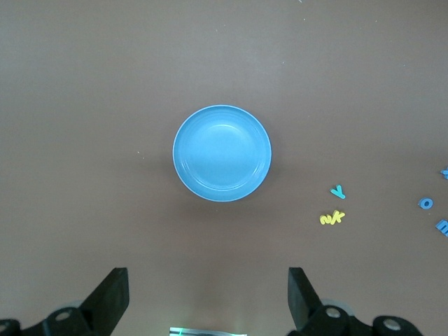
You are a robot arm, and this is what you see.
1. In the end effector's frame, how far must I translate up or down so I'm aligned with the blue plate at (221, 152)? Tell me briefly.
The gripper should go 2.6in up.
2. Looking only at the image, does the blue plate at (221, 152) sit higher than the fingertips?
Yes.
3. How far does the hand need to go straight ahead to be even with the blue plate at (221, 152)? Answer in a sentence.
The remaining forward travel before the fingers are even with the blue plate at (221, 152) is 16.1in.
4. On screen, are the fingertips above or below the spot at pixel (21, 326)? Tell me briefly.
The fingertips appear above the spot at pixel (21, 326) in the image.
